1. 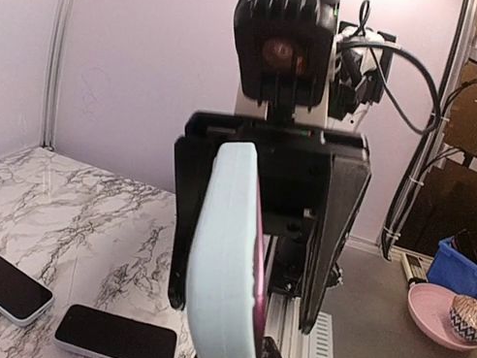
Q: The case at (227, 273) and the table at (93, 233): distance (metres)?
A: 0.567 m
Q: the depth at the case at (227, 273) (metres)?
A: 0.050 m
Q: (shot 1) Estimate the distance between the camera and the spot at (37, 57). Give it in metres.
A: 0.750 m
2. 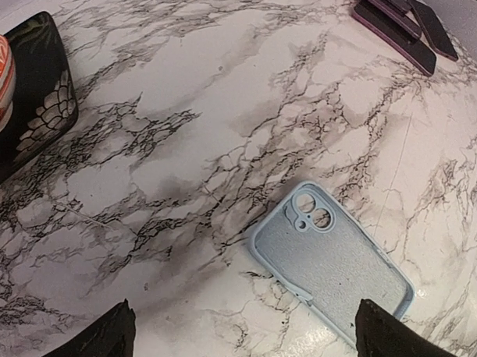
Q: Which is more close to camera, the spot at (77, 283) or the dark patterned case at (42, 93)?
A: the spot at (77, 283)
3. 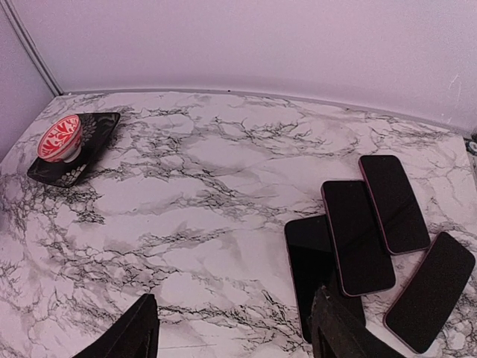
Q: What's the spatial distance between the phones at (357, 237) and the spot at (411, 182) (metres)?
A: 0.137 m
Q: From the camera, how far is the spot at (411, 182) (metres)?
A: 0.309 m
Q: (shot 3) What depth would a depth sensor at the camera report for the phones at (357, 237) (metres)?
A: 0.266 m
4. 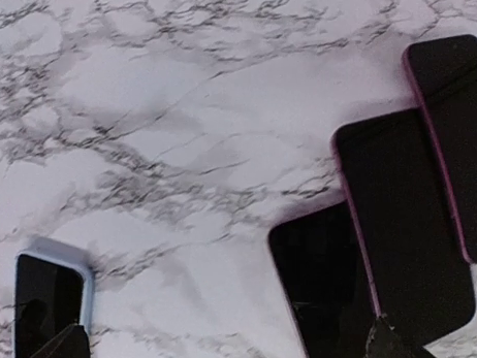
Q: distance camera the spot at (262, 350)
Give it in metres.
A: 0.219 m
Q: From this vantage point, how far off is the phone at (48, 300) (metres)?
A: 0.239 m
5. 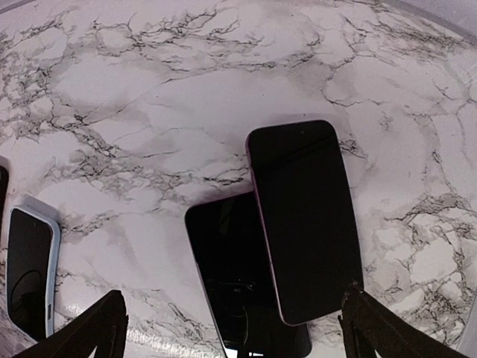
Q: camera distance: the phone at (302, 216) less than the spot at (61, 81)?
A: yes
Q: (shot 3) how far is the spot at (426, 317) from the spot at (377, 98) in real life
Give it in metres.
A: 0.367 m
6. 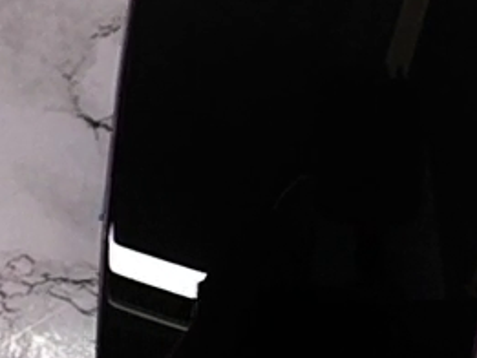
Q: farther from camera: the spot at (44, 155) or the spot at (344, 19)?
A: the spot at (44, 155)
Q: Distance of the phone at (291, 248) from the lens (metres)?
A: 0.115 m
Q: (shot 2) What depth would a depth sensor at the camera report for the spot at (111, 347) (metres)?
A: 0.072 m
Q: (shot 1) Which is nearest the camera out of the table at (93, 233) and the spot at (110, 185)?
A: the table at (93, 233)
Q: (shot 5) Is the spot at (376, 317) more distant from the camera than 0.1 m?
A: no
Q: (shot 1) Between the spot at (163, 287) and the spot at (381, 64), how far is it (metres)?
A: 0.482 m
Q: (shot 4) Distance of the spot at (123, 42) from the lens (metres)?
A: 0.262 m
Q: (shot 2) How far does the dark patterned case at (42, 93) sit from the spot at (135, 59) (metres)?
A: 0.099 m
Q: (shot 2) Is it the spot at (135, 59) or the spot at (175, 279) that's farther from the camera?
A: the spot at (135, 59)
